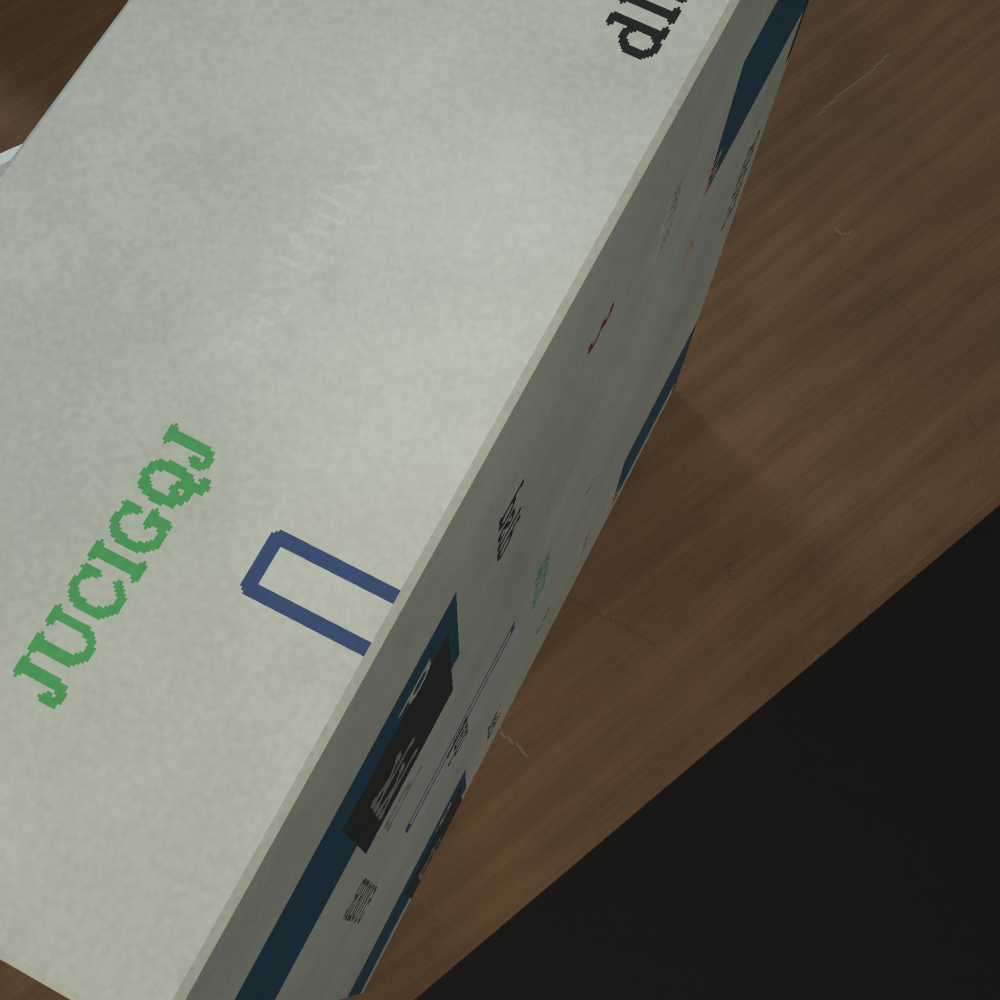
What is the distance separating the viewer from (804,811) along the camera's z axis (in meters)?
1.200

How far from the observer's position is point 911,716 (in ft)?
4.033

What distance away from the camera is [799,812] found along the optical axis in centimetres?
120.0

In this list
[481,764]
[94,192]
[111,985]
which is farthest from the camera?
[481,764]

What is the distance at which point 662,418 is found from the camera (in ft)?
1.158

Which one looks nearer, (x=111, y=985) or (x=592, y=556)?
(x=111, y=985)

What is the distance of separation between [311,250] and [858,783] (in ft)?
3.822

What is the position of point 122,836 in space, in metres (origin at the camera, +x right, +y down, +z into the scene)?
(-0.031, 0.028, 0.112)

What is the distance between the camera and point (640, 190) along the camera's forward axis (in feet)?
0.452

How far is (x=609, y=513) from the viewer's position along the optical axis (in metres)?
0.343

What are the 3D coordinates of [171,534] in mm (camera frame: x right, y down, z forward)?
(-30, 3, 121)

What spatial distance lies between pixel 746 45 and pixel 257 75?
0.063m

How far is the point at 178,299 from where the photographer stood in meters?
0.128

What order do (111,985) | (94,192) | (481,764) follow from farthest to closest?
(481,764) → (94,192) → (111,985)

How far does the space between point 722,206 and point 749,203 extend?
14.3 cm

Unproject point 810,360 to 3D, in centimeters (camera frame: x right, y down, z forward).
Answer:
(8.3, -3.7, 35.9)

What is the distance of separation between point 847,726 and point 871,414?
3.041ft

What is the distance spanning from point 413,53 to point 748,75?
0.062 meters

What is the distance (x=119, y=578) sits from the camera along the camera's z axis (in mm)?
119

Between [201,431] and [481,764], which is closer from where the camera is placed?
[201,431]

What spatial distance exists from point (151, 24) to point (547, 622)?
0.643ft

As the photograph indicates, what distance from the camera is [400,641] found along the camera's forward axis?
12.7cm

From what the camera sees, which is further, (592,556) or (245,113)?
(592,556)
